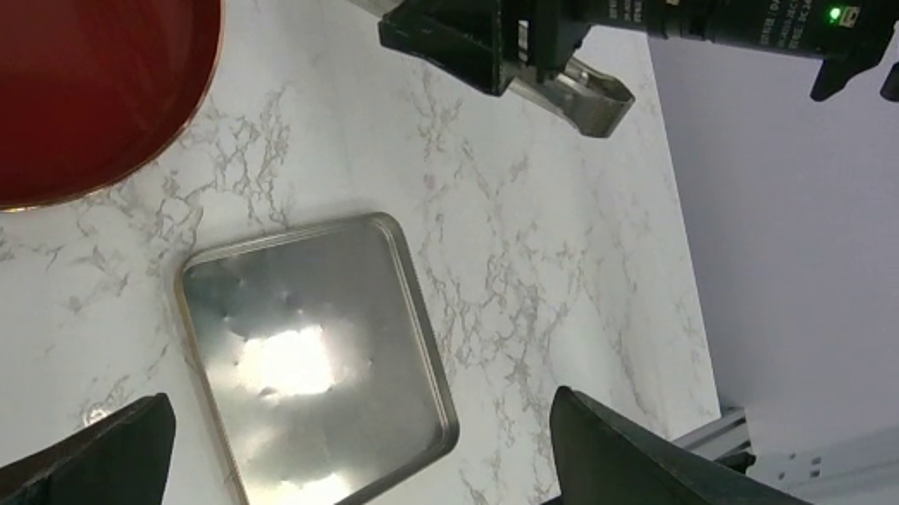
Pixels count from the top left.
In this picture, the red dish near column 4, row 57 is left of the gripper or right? left
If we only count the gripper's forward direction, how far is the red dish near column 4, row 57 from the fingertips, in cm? 24.7 centimeters
